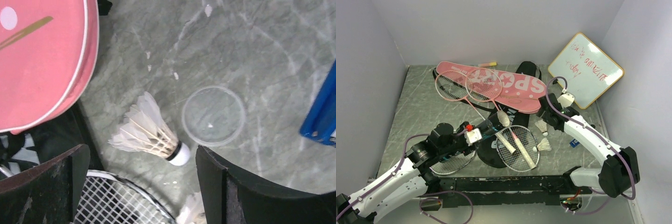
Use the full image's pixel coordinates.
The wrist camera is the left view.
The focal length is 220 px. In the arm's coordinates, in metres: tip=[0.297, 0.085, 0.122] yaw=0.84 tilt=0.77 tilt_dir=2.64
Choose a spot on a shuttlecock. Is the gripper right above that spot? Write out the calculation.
Shuttlecock: pixel (150, 131)
Spot straight below the gripper: (161, 132)
Gap right in the image ≈ -0.010 m
Gap up in the image ≈ 0.002 m
Image right, in the arm's axes = (cos(yaw), sin(yaw)) = (cos(0.84), sin(0.84)) = (0.667, 0.745)
Image up, in the arm's axes = (-sin(yaw), cos(yaw)) = (-0.745, 0.667)
Move = gap right × image right + gap up × image up = -0.010 × (0.667, 0.745) + 0.002 × (-0.745, 0.667) = (-0.008, -0.006) m
Target = tip + move = (0.297, 0.085) + (-0.008, -0.006) = (0.289, 0.079) m
Distance to move = √((-0.008)² + (-0.006)²) = 0.010 m
Lined up (within 0.02 m)? 0.010 < 0.02, so yes
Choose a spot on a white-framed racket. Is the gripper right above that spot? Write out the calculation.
White-framed racket: pixel (120, 206)
Spot straight below the gripper: (161, 132)
Gap right in the image ≈ -0.057 m
Gap up in the image ≈ -0.101 m
Image right, in the arm's axes = (cos(yaw), sin(yaw)) = (cos(0.84), sin(0.84)) = (0.667, 0.745)
Image up, in the arm's axes = (-sin(yaw), cos(yaw)) = (-0.745, 0.667)
Move = gap right × image right + gap up × image up = -0.057 × (0.667, 0.745) + (-0.101) × (-0.745, 0.667) = (0.037, -0.110) m
Target = tip + move = (0.297, 0.085) + (0.037, -0.110) = (0.334, -0.025) m
Distance to move = √(0.037² + (-0.110)²) = 0.116 m
Lined up (within 0.02 m)? 0.116 ≥ 0.02, so no
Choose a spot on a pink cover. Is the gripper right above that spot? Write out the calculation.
Pink cover: pixel (6, 61)
Spot straight below the gripper: (161, 132)
Gap right in the image ≈ -0.152 m
Gap up in the image ≈ 0.069 m
Image right, in the arm's axes = (cos(yaw), sin(yaw)) = (cos(0.84), sin(0.84)) = (0.667, 0.745)
Image up, in the arm's axes = (-sin(yaw), cos(yaw)) = (-0.745, 0.667)
Move = gap right × image right + gap up × image up = -0.152 × (0.667, 0.745) + 0.069 × (-0.745, 0.667) = (-0.153, -0.067) m
Target = tip + move = (0.297, 0.085) + (-0.153, -0.067) = (0.144, 0.018) m
Distance to move = √((-0.153)² + (-0.067)²) = 0.167 m
Lined up (within 0.02 m)? 0.167 ≥ 0.02, so no
